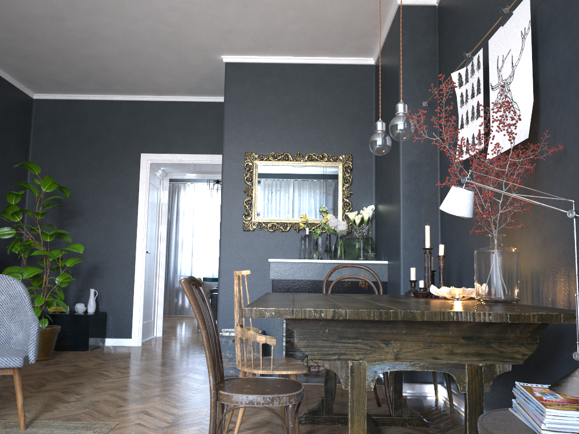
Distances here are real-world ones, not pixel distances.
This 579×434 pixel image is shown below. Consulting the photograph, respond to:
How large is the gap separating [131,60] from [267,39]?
1.50 meters

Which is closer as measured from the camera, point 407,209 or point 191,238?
point 407,209

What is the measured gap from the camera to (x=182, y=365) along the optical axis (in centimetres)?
458

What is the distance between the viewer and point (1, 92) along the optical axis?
216 inches

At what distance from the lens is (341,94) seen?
4969mm

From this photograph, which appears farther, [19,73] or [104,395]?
[19,73]

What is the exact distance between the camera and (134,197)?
19.8 ft

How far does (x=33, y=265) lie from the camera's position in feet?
19.5

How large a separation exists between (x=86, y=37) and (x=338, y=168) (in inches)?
104

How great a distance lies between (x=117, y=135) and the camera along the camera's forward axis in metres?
6.10

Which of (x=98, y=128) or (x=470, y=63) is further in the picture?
(x=98, y=128)

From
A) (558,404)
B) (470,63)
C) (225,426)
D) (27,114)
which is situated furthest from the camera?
(27,114)

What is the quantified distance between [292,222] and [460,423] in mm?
2443

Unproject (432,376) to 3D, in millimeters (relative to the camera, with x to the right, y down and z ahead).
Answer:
(1028, 1088, 3610)

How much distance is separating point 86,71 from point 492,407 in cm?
502

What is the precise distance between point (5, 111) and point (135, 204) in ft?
5.60

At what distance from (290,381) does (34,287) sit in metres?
3.54

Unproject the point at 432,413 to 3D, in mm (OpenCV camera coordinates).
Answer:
(881, 1162, 3081)

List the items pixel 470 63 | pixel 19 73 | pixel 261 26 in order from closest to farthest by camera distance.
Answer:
pixel 470 63 < pixel 261 26 < pixel 19 73

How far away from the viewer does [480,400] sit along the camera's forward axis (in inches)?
65.3

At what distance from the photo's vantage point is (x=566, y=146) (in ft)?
6.66

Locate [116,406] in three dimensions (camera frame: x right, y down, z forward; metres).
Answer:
(-1.08, 1.13, 3.12)

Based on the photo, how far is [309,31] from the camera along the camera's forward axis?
4.45m
